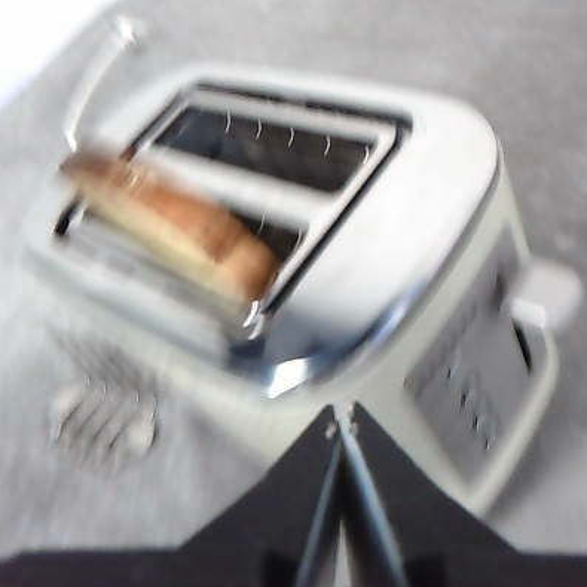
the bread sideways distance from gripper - 6.1 centimetres to the left
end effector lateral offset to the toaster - 2.3 centimetres to the right
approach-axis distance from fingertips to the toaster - 11.4 centimetres
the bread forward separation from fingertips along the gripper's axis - 16.6 centimetres
